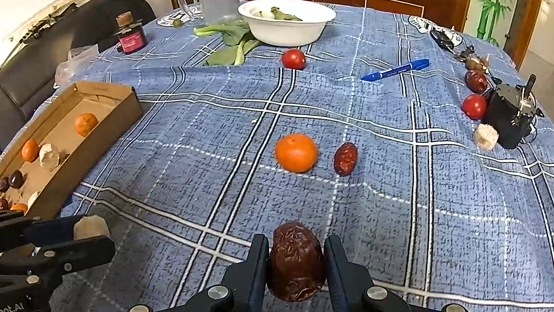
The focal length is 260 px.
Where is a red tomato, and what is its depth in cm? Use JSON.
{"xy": [293, 58], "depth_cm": 31.3}
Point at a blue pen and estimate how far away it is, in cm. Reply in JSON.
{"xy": [420, 63], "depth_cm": 33.2}
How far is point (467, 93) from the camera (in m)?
0.288
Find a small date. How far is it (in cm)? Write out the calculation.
Position in the image: (346, 154)
Edges: (338, 173), (353, 143)
Size in pixels = √((353 - 338)² + (173 - 143)²) = 34 px
Real size ≈ 2.8 cm
Distance from the camera = focal length × real size / size in pixels = 260 × 2.8 / 34 = 21.4 cm
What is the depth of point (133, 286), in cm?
15.6
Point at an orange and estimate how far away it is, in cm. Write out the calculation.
Position in the image: (296, 153)
Edges: (274, 152), (317, 152)
Size in pixels = 317 - 274 = 43 px
Real size ≈ 3.4 cm
Distance from the camera = focal length × real size / size in pixels = 260 × 3.4 / 43 = 20.6 cm
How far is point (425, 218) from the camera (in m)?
0.182
